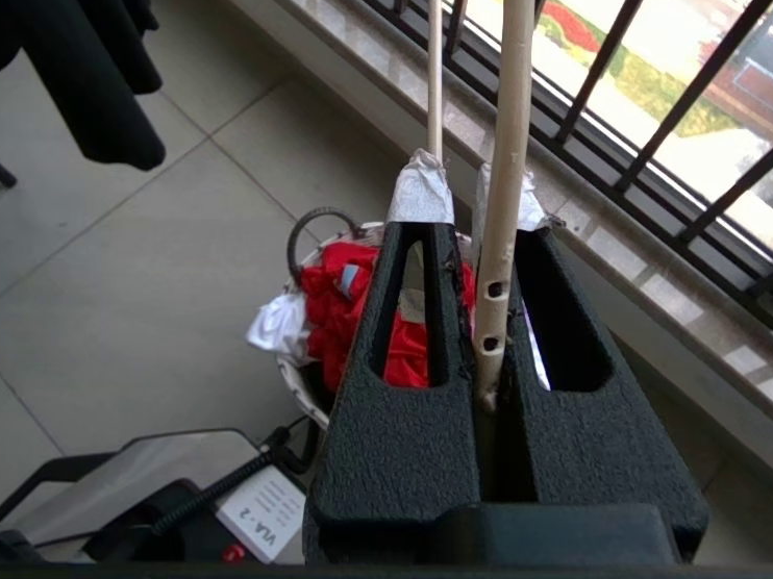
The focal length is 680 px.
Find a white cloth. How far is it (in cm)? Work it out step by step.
Pixel: (278, 330)
Edges: (246, 332), (309, 328)
Span in the image = sqrt((309 - 246)**2 + (332 - 328)**2) = 63 px
Real span ~ 8.7 cm
Depth = focal length * real span / span in the image = 680 * 8.7 / 63 = 93.9 cm
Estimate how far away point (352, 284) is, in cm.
88.6
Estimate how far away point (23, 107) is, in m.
1.469
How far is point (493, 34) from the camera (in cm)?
115.3
